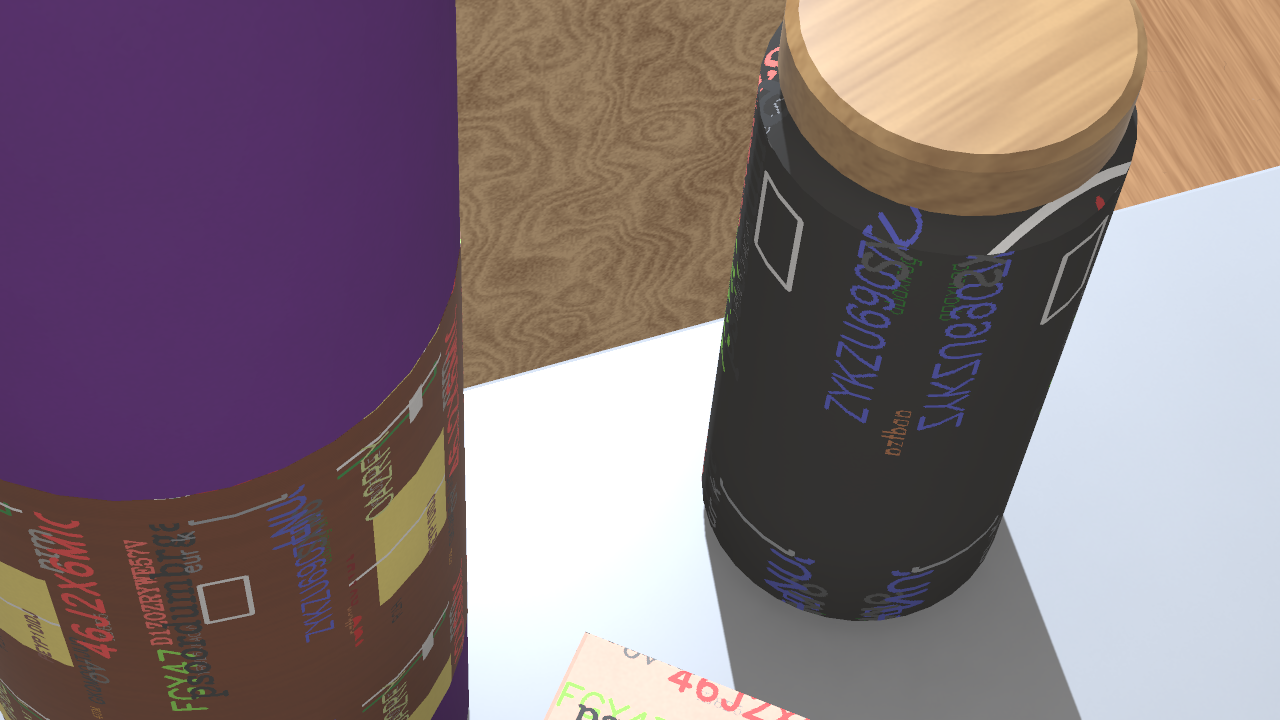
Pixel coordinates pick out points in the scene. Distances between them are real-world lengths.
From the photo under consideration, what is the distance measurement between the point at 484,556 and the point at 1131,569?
13.5cm

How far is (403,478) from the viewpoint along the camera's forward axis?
1.141 ft

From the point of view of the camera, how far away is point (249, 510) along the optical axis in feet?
1.062

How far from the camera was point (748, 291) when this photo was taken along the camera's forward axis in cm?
41.8

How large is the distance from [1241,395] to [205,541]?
0.274 metres

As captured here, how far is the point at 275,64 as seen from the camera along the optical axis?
0.256m

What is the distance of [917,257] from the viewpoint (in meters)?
0.375

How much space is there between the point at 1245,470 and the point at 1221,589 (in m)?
0.031

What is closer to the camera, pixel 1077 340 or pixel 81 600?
pixel 81 600

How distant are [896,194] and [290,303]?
115mm

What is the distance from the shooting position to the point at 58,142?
252 mm

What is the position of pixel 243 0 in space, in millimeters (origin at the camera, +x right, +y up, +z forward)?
(-42, 38, 251)

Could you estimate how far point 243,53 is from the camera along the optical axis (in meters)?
0.253

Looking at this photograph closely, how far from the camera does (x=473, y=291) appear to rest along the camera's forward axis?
1.126 metres

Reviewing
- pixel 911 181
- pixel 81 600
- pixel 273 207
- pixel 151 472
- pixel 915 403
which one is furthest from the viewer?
pixel 915 403

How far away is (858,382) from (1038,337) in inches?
1.24

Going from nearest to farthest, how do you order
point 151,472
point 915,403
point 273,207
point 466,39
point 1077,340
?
point 273,207 < point 151,472 < point 915,403 < point 1077,340 < point 466,39

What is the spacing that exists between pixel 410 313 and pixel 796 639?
18.7 centimetres

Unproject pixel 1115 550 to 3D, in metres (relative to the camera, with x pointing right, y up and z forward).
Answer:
(0.100, -0.040, 0.497)

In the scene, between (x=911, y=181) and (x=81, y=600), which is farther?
(x=911, y=181)

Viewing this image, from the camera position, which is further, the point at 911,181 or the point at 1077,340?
the point at 1077,340

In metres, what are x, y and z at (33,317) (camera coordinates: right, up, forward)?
(-0.072, 0.005, 0.279)

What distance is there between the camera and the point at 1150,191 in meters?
1.444
